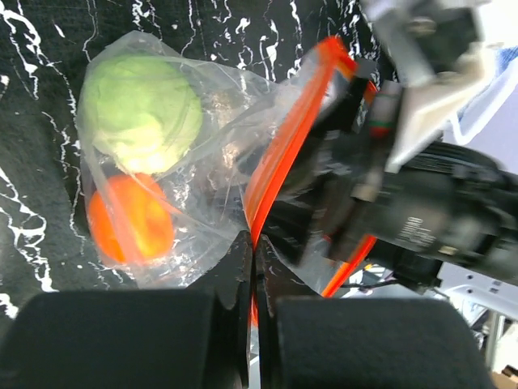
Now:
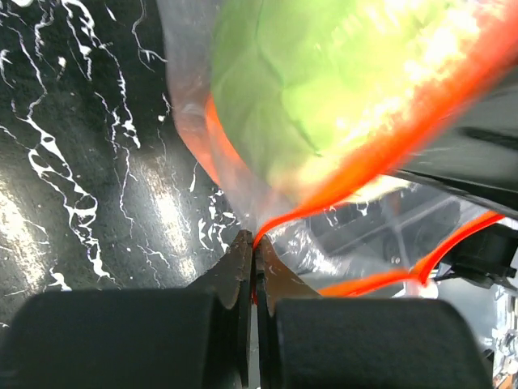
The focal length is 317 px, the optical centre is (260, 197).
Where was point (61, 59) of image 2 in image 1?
[3, 78]
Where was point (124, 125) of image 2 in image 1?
[74, 144]
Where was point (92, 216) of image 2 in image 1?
[40, 236]
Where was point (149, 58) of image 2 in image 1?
hidden
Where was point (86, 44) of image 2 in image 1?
[32, 61]
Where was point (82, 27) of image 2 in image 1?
[28, 45]
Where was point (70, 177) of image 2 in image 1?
[15, 198]
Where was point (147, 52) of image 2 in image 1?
hidden
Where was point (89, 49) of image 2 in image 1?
[35, 67]
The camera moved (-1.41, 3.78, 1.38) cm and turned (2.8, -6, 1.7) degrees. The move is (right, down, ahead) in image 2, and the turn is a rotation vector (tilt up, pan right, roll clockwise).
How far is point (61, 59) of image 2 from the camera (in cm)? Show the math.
Same point in image 1: (3, 78)
Lens distortion: small
Corrected for the turn = (3, 78) rotated by (-2.8, 6, -1.7) degrees = (54, 110)
Shift in y = 110 - 59 = 51 px
Pixels from centre = 110 - 197 = -87 px
Depth = (focal length · move down - pixels from centre · move ahead) / shift = (317 · 3.78 - (-87) · 1.38) / 51 = (1198.26 - (-120.06)) / 51 = 1318.32 / 51 = 25.8 cm
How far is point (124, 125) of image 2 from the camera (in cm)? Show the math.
Same point in image 1: (74, 144)
Lens distortion: small
Corrected for the turn = (74, 144) rotated by (-2.8, 6, -1.7) degrees = (116, 167)
Shift in y = 167 - 125 = 42 px
Pixels from centre = 167 - 197 = -30 px
Depth = (focal length · move down - pixels from centre · move ahead) / shift = (317 · 3.78 - (-30) · 1.38) / 42 = (1198.26 - (-41.4)) / 42 = 1239.66 / 42 = 29.5 cm
